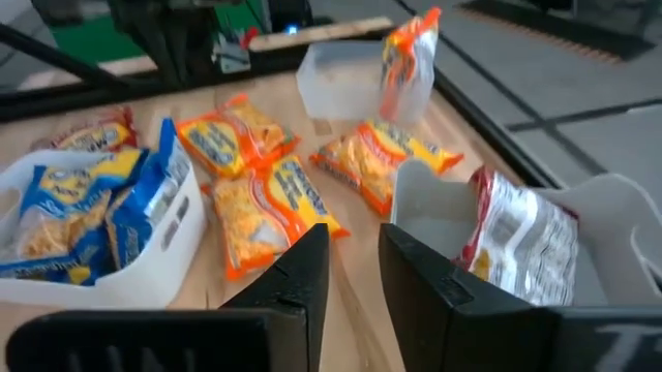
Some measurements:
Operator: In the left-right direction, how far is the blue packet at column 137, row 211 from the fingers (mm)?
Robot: My estimate is 148 mm left.
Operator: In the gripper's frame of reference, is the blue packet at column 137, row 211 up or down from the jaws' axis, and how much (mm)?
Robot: Move 45 mm down.
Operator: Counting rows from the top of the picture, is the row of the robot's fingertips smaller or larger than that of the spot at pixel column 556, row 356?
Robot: The row number is smaller for the robot's fingertips.
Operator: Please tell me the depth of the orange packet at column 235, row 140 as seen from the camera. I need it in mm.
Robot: Approximately 432 mm.
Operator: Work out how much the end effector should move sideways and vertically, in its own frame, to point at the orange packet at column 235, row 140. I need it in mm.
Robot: Go 132 mm left and 41 mm down.
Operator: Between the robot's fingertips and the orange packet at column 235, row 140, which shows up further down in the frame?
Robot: In the frame, the robot's fingertips appear further down.
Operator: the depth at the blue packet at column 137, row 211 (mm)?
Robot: I'd say 239 mm.
